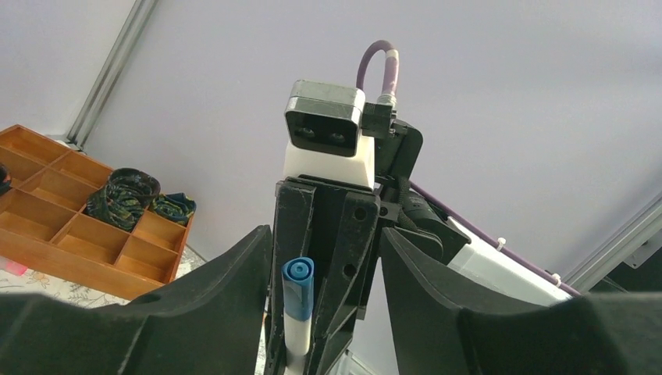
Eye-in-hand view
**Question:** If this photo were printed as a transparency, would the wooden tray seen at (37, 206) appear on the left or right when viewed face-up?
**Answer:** Left

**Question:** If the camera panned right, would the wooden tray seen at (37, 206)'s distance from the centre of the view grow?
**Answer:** Yes

